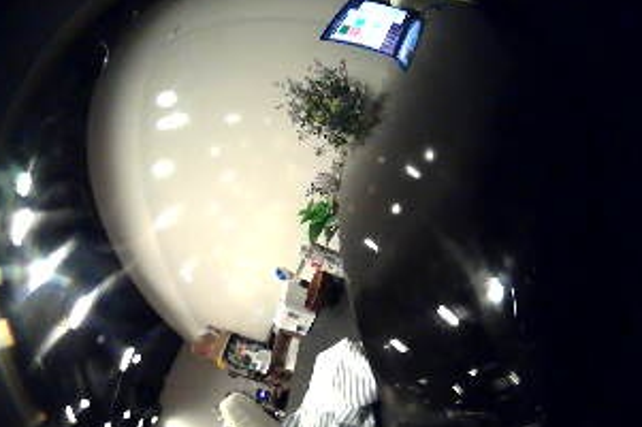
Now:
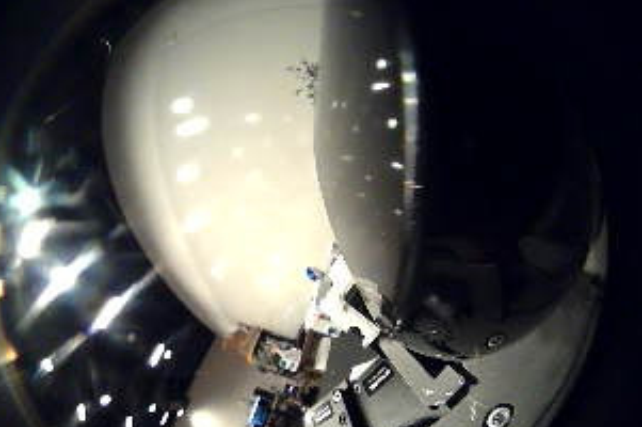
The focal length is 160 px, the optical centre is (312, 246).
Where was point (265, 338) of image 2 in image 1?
[235, 340]
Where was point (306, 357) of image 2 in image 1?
[276, 358]
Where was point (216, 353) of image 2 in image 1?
[185, 358]
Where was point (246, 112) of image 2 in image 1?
[228, 111]
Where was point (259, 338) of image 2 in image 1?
[229, 340]
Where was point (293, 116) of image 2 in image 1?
[272, 119]
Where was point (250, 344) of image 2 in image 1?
[220, 347]
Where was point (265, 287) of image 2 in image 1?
[234, 288]
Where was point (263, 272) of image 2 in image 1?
[233, 272]
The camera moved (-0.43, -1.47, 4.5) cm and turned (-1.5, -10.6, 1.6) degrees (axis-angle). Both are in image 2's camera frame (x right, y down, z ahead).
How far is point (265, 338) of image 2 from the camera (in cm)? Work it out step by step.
Match in image 1: (235, 340)
Lens distortion: too large to triangulate
Depth by eye ≈ 218.3 cm
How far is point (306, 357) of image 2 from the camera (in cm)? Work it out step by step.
Match in image 1: (276, 358)
Lens distortion: too large to triangulate
Depth by eye ≈ 129.6 cm
